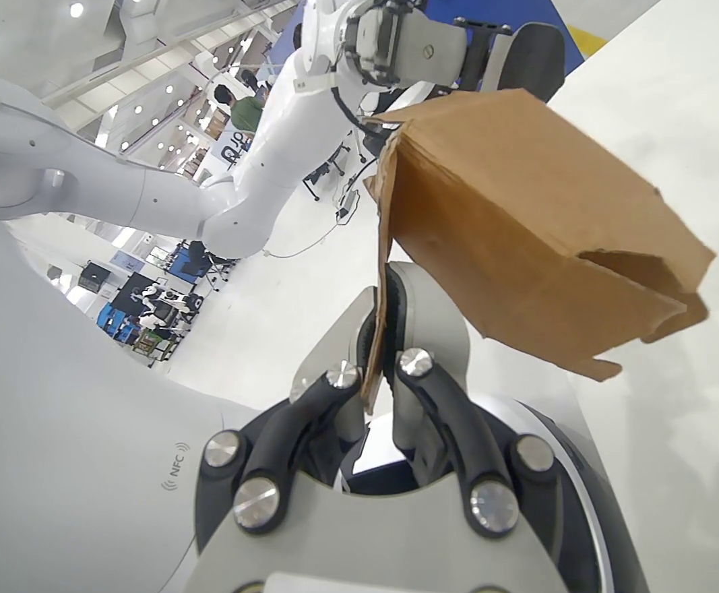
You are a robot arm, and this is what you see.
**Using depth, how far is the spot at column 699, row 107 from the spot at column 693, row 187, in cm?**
I'd say 11.4 centimeters.

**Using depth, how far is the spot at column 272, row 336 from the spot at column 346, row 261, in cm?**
I'd say 97.9 centimeters.

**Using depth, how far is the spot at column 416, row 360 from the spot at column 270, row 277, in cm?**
I'd say 368.8 centimeters.

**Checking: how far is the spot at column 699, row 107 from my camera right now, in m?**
Depth: 0.305 meters.

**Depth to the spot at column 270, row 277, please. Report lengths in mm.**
Maybe 3642 millimeters.

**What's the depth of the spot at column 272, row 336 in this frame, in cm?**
About 285.2 centimeters.

